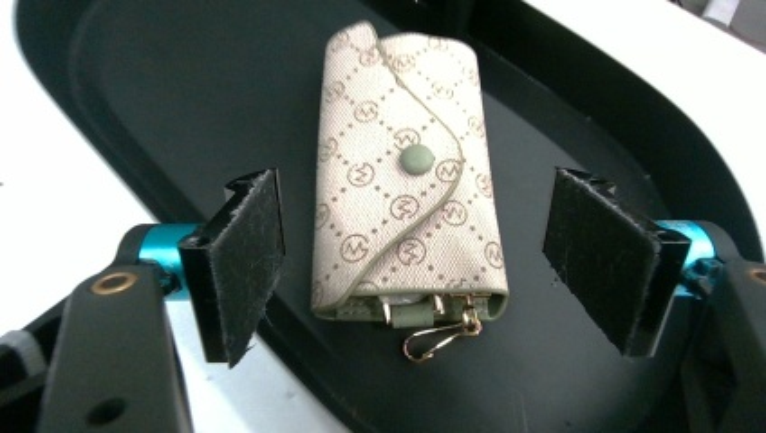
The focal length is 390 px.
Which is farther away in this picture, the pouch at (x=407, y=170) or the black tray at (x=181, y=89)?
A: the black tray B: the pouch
A
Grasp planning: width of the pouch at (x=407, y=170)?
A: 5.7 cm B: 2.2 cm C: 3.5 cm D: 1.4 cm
A
